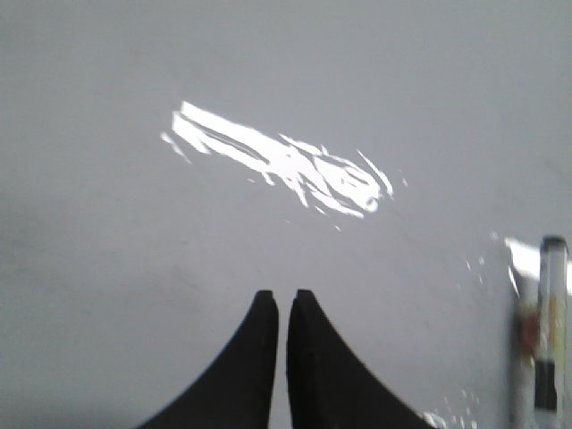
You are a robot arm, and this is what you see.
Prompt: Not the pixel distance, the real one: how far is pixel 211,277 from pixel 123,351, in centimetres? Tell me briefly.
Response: A string stretched from pixel 211,277 to pixel 123,351 would measure 5.3 centimetres.

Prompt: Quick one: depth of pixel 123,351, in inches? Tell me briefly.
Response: Relative to the camera, pixel 123,351 sits at a depth of 8.2 inches.

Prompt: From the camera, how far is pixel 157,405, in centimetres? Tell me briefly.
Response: Measured from the camera, pixel 157,405 is 20.9 centimetres away.

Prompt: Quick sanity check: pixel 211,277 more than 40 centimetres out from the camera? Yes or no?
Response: No

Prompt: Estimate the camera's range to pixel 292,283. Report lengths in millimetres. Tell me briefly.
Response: Pixel 292,283 sits 251 millimetres from the camera.

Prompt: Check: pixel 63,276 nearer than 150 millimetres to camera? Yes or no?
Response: No

